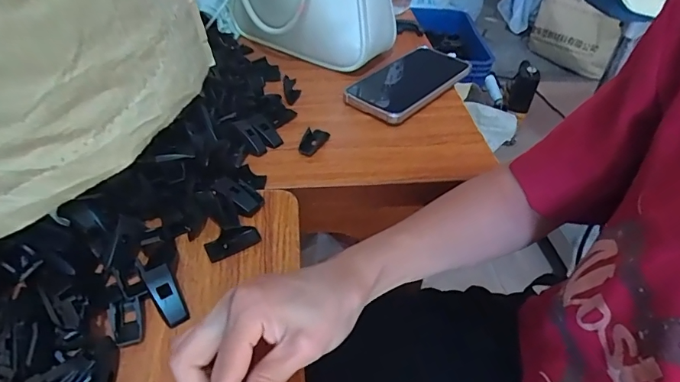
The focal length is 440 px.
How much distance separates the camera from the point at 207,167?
0.40m

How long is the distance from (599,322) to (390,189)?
208mm

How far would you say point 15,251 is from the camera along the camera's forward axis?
0.986ft

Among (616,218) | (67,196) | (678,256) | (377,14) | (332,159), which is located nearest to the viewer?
(678,256)

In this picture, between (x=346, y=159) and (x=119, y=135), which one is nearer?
(x=119, y=135)

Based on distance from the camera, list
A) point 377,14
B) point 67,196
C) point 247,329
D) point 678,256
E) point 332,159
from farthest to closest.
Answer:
point 377,14
point 332,159
point 67,196
point 247,329
point 678,256

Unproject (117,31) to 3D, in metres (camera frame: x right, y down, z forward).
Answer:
(-0.157, -0.112, 0.308)

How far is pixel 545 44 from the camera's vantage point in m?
1.80

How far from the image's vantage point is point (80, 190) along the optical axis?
1.005ft

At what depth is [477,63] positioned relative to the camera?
1.21m

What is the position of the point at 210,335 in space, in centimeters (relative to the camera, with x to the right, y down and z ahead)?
(-7.3, 8.1, 24.6)

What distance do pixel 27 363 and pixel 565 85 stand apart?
187.7cm

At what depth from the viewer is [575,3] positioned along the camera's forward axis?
1.66 m

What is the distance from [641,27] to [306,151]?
830 millimetres

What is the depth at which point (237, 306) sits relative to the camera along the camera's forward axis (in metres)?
0.24

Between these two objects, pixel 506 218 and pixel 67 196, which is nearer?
pixel 67 196

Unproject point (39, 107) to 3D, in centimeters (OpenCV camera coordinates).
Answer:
(-18.8, -5.2, 27.3)

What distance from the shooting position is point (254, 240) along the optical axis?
0.35 meters

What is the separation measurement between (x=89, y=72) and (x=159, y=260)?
0.464 feet

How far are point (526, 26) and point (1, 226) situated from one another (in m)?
2.16

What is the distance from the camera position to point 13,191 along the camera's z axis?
11.08 inches

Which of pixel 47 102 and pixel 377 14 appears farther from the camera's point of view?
pixel 377 14

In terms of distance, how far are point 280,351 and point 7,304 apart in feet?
0.63
